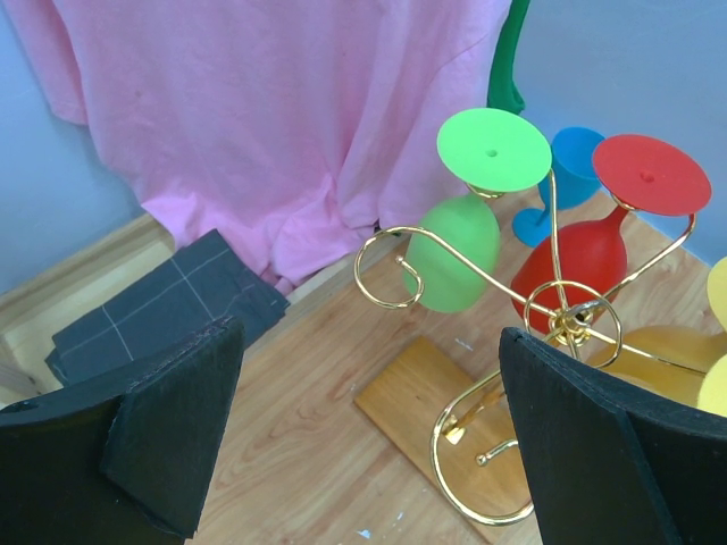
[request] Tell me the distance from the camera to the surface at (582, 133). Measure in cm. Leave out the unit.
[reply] 56.0
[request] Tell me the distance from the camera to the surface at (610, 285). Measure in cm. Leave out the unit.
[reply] 35.3
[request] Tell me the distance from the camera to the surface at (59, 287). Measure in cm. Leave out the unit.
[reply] 55.5
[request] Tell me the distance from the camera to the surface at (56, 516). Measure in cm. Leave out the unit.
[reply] 6.7
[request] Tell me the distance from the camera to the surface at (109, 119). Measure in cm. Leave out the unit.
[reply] 45.8
